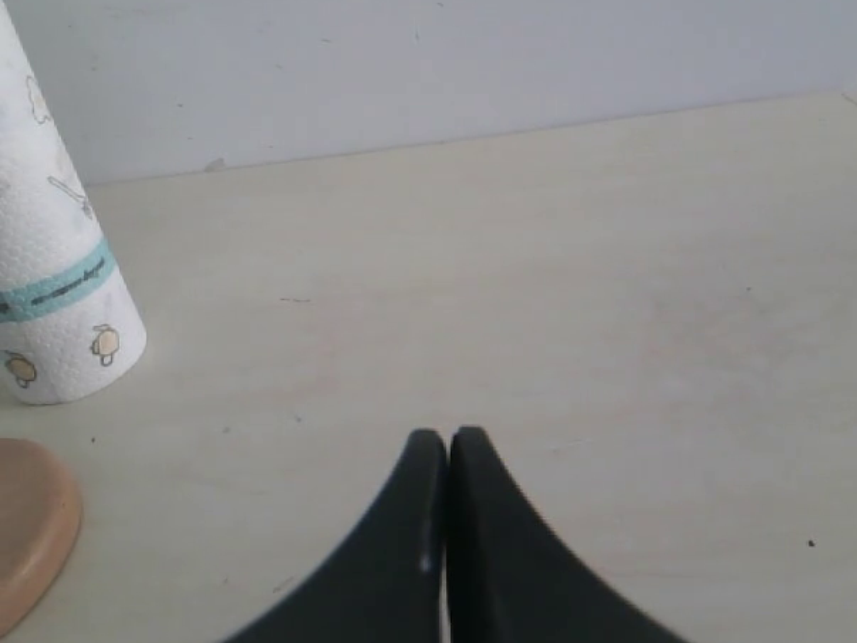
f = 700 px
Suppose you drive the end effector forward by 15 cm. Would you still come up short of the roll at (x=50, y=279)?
yes
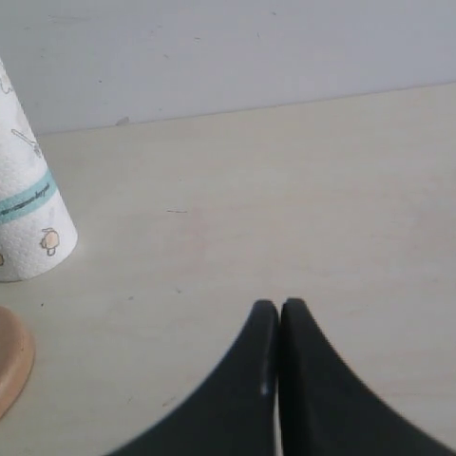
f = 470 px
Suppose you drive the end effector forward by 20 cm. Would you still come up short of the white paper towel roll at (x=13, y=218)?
yes
